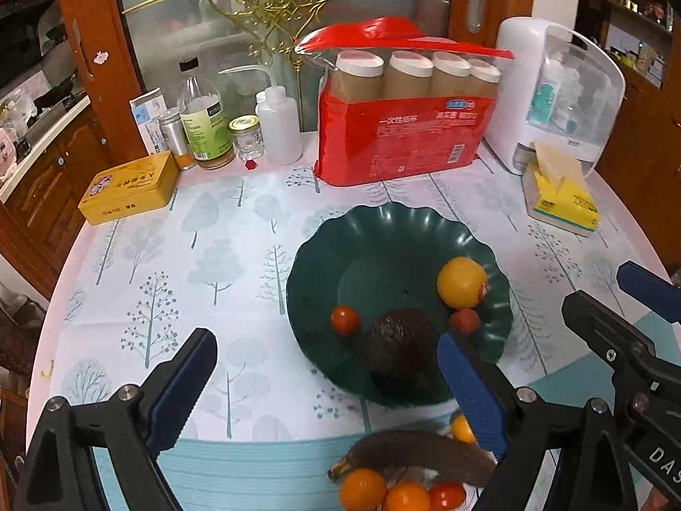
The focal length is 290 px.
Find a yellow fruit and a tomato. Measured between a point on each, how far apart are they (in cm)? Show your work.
Yellow fruit: pixel (462, 281), depth ≈ 26.5 cm
Tomato: pixel (345, 321), depth ≈ 26.8 cm
Difference across the image ≈ 12.1 cm
Depth difference = 26.8 − 26.5 = 0.3 cm
Straight-line distance = √(difference across the image² + depth difference²) = √(12.1² + 0.3²) = 12.1 cm
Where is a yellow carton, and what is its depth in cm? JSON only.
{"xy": [139, 186], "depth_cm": 38.7}
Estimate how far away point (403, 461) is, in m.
0.186
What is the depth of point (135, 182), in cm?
39.5
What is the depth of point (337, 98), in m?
0.302
